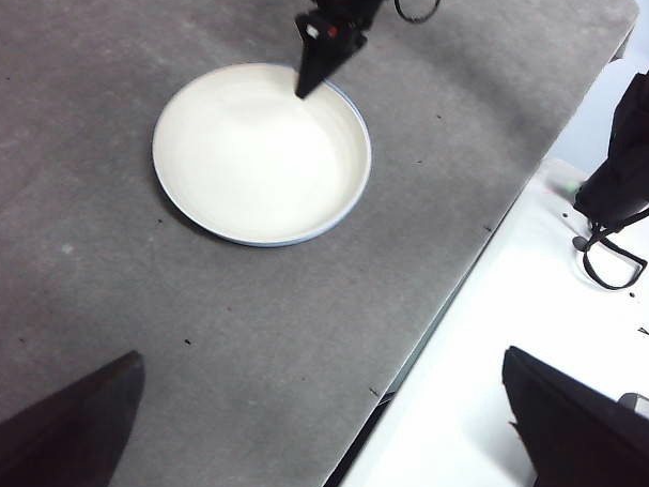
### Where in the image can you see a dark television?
not found

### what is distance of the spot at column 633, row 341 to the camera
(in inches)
18

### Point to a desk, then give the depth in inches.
column 82, row 256, 17 inches

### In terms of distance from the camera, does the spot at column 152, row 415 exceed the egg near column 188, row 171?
not found

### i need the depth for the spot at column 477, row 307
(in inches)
18

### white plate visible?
yep

